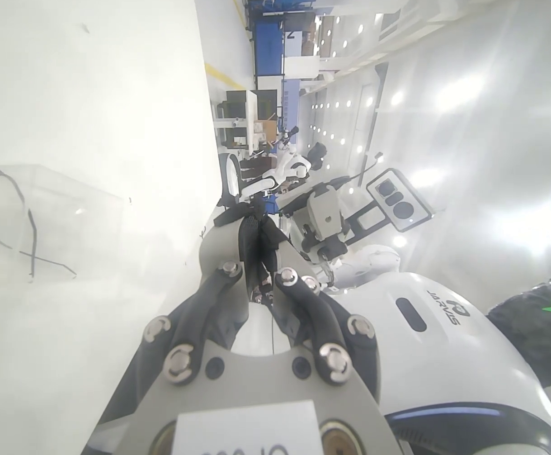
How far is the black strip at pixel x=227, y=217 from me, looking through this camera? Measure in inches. about 4.9 inches
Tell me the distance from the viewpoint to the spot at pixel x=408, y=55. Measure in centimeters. about 432.2 centimeters
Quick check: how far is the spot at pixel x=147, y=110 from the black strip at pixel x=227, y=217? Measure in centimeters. about 35.1 centimeters
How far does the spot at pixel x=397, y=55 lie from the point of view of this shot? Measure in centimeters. about 463.3 centimeters
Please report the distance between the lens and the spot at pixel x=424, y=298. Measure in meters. about 0.402 meters
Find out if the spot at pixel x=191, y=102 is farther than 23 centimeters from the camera yes
